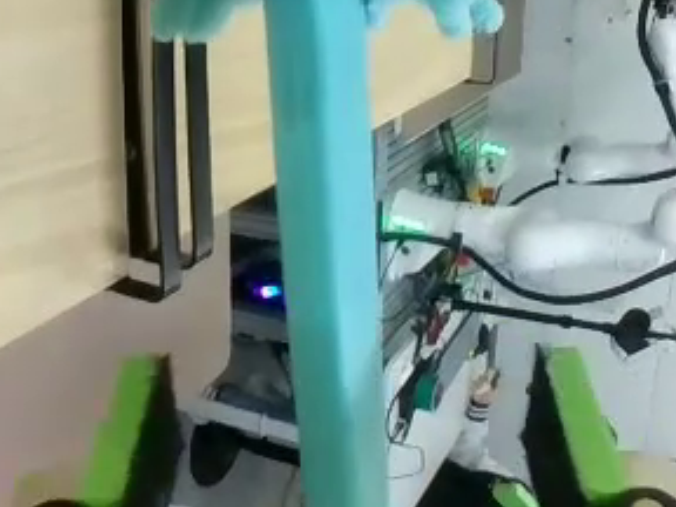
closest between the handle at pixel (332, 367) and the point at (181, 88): the handle at pixel (332, 367)
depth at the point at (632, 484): 10.6 centimetres
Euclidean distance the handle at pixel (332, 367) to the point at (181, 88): 16.9 centimetres
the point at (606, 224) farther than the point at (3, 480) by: 124.2 centimetres
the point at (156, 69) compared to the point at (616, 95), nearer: the point at (156, 69)
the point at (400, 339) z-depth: 218.9 centimetres
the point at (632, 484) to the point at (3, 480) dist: 72.2 centimetres
